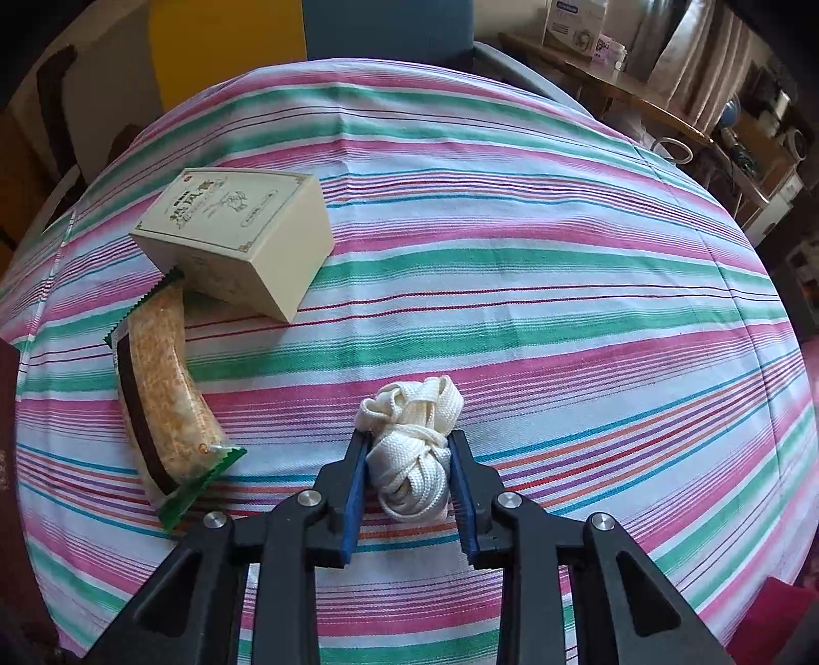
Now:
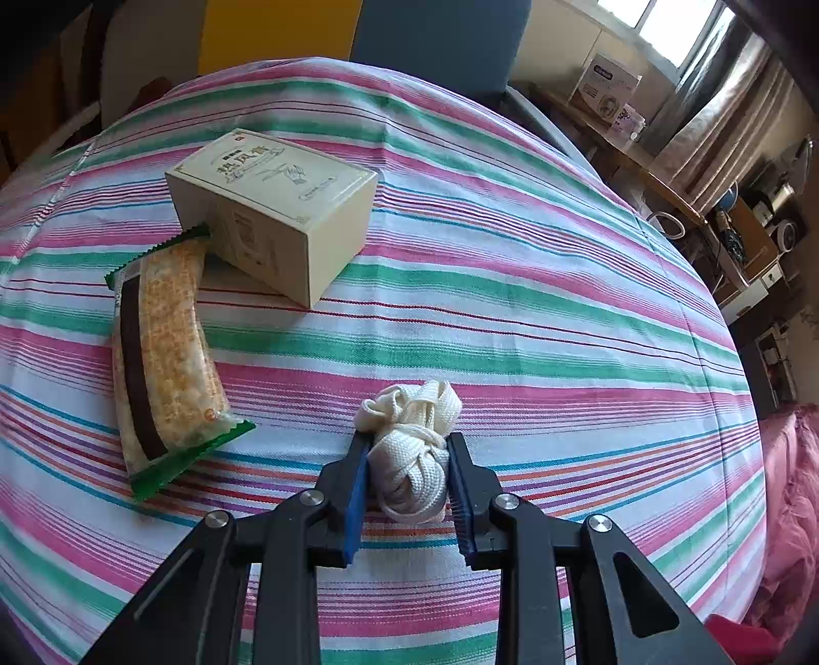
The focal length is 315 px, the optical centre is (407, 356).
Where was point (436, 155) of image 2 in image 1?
[400, 130]
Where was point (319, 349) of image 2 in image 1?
[302, 361]
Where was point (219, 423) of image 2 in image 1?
[213, 454]
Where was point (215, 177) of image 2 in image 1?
[169, 226]
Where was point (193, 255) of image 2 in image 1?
[169, 301]
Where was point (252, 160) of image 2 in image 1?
[199, 198]
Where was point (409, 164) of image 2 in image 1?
[373, 147]
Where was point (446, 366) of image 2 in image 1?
[433, 353]
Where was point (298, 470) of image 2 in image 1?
[300, 483]
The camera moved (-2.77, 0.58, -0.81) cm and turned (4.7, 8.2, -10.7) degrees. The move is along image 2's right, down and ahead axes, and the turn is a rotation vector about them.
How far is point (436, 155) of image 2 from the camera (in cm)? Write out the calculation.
Same point in image 1: (400, 130)
Lens distortion: too large to triangulate
Depth ≈ 22.4 cm
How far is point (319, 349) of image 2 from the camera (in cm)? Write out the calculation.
Same point in image 1: (302, 361)
Lens distortion: small
Without the rotation = (302, 361) rotated by (-4.7, -8.2, 10.7) degrees = (247, 363)
Parallax in x = 247 - 319 = -72 px
Pixels from centre = 247 - 407 = -160 px
Depth = (focal length * move right - pixels from centre * move ahead) / parallax = (315 * (-2.77) - (-160) * (-0.81)) / (-72) = (-872.55 - 129.6) / (-72) = -1002.15 / (-72) = 13.9 cm
